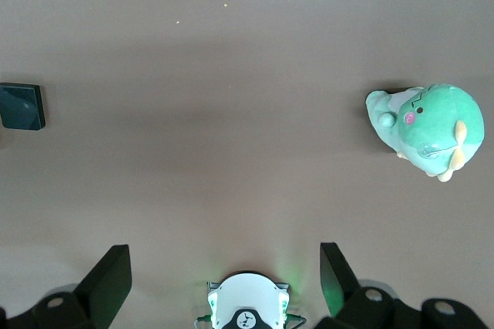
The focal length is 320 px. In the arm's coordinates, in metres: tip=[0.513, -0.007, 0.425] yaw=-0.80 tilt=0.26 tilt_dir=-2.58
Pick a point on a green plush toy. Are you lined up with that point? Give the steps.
Green plush toy: pixel (432, 124)
Going straight down, the gripper lands at: (251, 77)
Error right in the picture ≈ 0.237 m
Error up in the picture ≈ -0.028 m
Picture right, in the arm's axes = (cos(yaw), sin(yaw)) = (cos(-0.80), sin(-0.80)) = (0.697, -0.717)
Picture up, in the arm's axes = (-sin(yaw), cos(yaw)) = (0.717, 0.697)
Move = error right · picture right + error up · picture up = 0.237 · (0.697, -0.717) + (-0.028) · (0.717, 0.697) = (0.145, -0.189) m
Goal = tip + move = (0.513, -0.007) + (0.145, -0.189) = (0.658, -0.196) m
Length of the move = √(0.145² + (-0.189)²) = 0.238 m
Lined up (within 0.02 m)? 0.238 ≥ 0.02, so no
